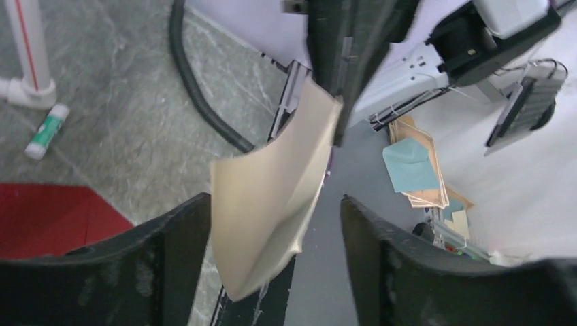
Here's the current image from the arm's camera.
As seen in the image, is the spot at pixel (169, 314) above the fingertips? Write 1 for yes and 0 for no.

0.

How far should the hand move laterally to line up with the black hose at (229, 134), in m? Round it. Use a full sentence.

The TCP must translate sideways to align with the black hose at (229, 134), by 0.11 meters left.

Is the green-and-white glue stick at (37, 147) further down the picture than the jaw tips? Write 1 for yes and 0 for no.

0.

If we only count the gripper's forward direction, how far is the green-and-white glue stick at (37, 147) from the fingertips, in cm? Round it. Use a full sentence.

The along-axis distance from the fingertips to the green-and-white glue stick at (37, 147) works out to 17 centimeters.

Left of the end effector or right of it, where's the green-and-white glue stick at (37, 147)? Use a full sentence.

To center on the green-and-white glue stick at (37, 147), the arm must translate left.

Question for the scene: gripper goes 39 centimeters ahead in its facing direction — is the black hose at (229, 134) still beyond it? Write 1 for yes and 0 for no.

0

